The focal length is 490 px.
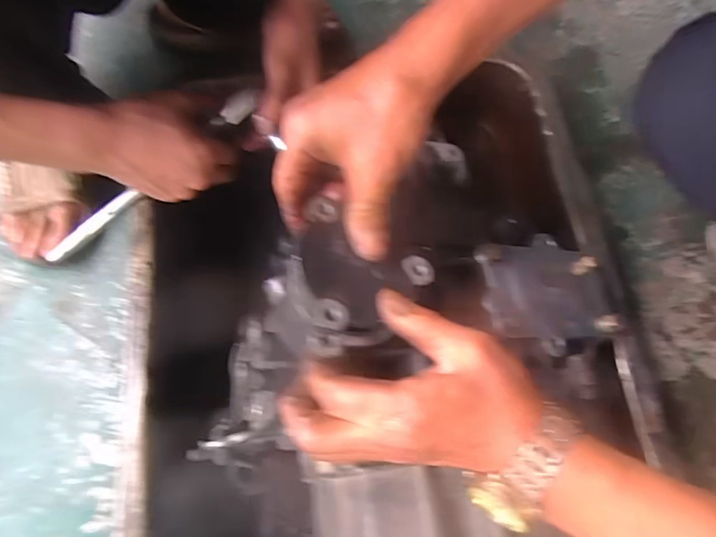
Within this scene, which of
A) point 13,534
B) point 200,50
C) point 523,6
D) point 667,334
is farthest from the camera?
point 200,50

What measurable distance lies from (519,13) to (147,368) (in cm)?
37.6

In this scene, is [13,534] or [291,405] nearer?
[291,405]

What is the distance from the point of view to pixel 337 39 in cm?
64.7

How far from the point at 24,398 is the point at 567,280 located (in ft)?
1.741

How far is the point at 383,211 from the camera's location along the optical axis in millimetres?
284

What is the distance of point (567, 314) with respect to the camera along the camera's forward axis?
375 mm

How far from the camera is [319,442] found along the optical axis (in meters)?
0.254

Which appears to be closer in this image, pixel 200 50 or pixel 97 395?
pixel 97 395

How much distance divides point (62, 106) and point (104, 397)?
0.302 metres

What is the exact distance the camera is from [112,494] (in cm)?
46.5

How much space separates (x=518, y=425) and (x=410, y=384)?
0.194ft

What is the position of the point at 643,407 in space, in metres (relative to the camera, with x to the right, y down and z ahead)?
(0.240, 0.117, 0.408)

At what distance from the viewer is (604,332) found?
15.19 inches

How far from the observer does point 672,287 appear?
21.96 inches

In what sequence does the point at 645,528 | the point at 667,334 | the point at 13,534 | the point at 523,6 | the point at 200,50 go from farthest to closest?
the point at 200,50 → the point at 667,334 → the point at 13,534 → the point at 523,6 → the point at 645,528

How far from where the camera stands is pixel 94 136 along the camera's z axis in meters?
0.336

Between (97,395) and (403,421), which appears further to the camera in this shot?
(97,395)

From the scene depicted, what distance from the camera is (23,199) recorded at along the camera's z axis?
1.704 ft

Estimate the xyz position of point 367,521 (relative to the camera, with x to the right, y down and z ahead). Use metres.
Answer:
(0.006, 0.152, 0.292)

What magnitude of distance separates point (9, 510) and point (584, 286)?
1.827ft

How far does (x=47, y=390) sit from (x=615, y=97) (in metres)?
0.766

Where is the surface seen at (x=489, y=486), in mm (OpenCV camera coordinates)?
(72, 119, 264)
